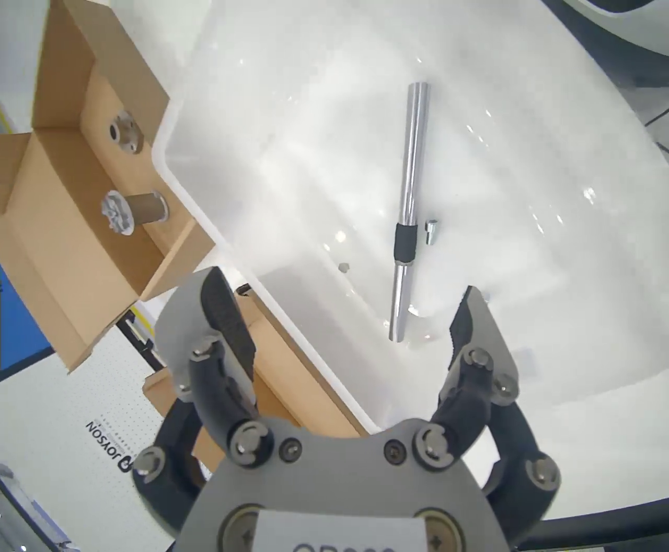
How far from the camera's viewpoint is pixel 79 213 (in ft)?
1.117

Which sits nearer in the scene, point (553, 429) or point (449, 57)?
point (449, 57)

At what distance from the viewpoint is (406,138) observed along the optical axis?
0.611ft

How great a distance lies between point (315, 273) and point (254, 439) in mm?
211

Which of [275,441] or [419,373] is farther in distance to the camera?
[419,373]

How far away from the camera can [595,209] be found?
5.89 inches

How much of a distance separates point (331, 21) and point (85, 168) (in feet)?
1.424

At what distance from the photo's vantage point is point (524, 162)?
159 mm

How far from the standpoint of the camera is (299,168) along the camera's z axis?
0.774 ft

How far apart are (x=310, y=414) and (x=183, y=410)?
344mm

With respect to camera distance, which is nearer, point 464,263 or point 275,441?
point 275,441

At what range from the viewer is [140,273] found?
0.363 meters

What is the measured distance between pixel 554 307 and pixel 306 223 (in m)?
0.226

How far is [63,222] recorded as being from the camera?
1.162 ft

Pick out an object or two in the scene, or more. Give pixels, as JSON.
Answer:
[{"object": "black band", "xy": [405, 242]}]

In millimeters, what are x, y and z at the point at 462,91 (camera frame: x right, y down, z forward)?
(89, -123, 157)

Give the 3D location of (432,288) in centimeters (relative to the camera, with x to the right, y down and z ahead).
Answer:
(9.6, 1.0, 22.9)

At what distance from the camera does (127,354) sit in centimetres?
182.9
